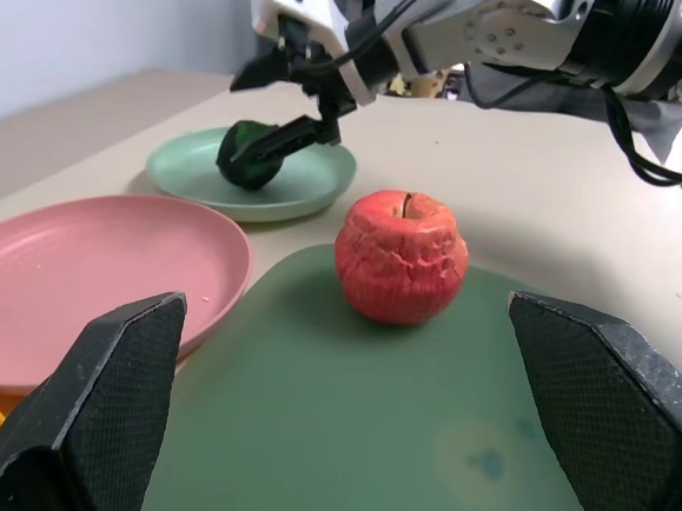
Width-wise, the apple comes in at 7.3cm.
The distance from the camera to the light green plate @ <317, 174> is 45.8cm.
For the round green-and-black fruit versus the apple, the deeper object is the round green-and-black fruit.
